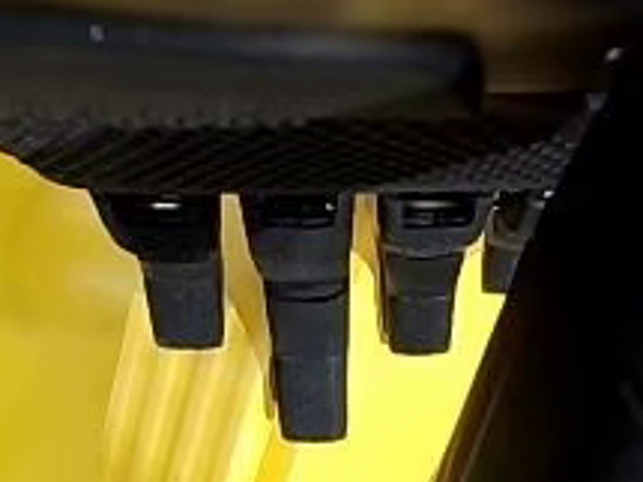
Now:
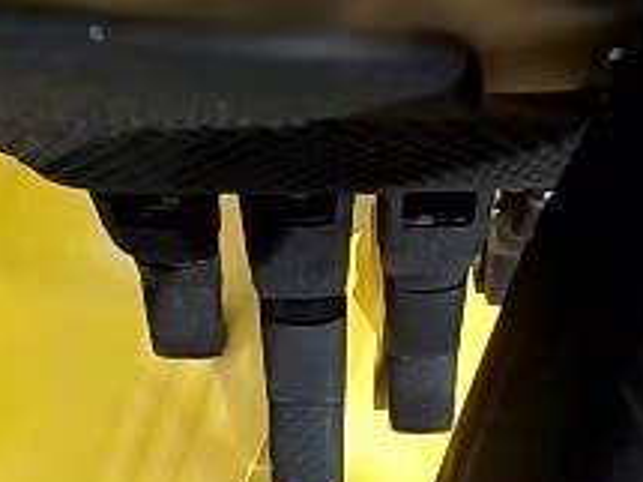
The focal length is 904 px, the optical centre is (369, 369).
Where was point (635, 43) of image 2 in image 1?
on the gripper
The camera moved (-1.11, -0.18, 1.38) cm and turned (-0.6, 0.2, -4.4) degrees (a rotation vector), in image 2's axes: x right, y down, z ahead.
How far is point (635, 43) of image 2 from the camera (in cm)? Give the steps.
Match in image 1: it moves with the camera, so can't triangulate
Depth: about 5.7 cm
